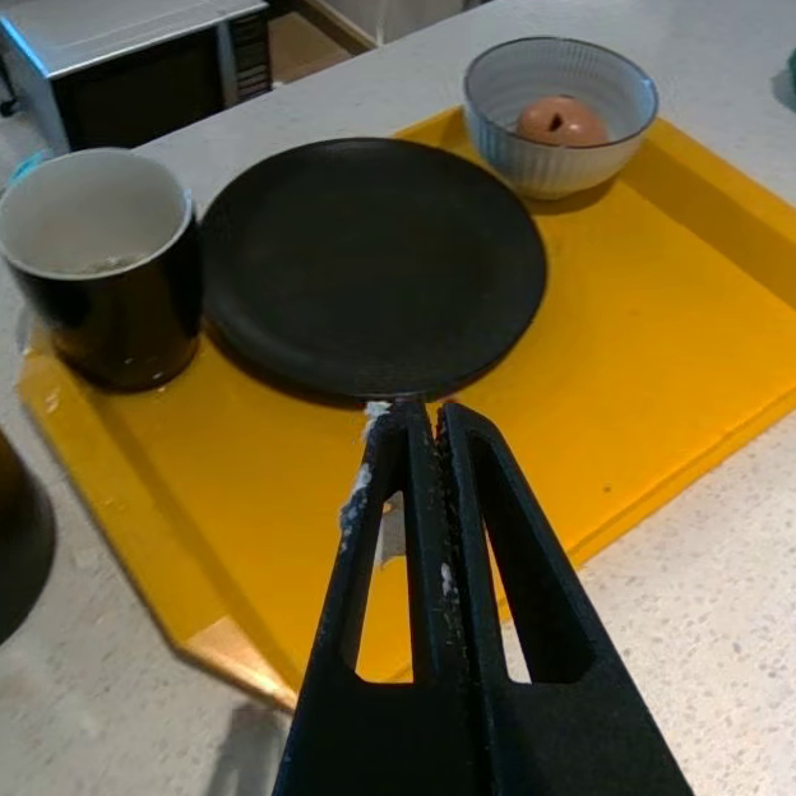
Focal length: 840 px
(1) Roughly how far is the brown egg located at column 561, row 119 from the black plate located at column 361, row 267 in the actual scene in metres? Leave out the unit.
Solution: 0.158
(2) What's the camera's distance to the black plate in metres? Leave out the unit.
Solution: 0.486
